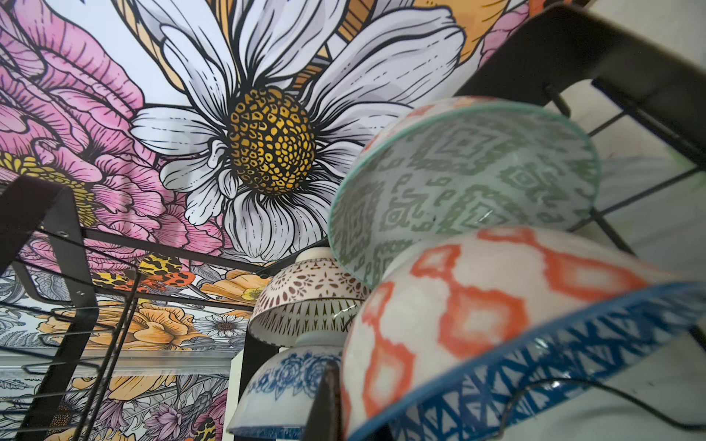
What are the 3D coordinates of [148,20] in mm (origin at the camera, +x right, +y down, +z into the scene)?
(-118, -120, 149)

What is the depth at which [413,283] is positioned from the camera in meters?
0.069

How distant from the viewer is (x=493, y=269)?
59mm

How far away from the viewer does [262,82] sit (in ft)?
0.596

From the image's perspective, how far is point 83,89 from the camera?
17.2 centimetres

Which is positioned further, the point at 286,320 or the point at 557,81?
the point at 286,320

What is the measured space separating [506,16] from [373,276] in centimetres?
19.2

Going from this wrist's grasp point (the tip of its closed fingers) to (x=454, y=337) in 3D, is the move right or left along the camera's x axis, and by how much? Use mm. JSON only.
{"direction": "right", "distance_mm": 24}

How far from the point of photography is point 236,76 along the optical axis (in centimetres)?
17.7

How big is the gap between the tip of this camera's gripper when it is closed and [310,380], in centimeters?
4.8

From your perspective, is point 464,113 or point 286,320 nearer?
point 464,113

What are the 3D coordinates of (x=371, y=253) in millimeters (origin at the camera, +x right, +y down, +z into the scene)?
(17, 12, 161)

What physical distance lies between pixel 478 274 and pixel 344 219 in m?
0.080

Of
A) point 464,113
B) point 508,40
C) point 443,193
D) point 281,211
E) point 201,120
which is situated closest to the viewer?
point 464,113

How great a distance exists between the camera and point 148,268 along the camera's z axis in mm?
340

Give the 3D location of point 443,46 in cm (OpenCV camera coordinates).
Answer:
(7.1, -12.8, 18.0)

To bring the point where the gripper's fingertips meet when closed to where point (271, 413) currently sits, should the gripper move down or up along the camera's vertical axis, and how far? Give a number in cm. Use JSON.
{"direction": "down", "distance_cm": 3.5}

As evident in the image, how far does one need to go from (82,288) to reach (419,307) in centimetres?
30.2

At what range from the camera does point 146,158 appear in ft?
0.709

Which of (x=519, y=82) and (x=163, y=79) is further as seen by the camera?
(x=163, y=79)

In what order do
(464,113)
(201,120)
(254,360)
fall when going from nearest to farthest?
(464,113) → (201,120) → (254,360)

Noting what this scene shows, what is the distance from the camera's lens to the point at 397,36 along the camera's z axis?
17.1 centimetres

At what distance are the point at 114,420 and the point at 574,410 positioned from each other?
0.770 m

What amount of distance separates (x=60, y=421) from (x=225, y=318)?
36.1 cm

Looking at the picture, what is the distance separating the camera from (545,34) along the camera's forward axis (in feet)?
0.357

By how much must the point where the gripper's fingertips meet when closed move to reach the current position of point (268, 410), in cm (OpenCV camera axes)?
(-3.9, 3.4, 3.2)

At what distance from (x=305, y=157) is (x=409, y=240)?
0.126 m
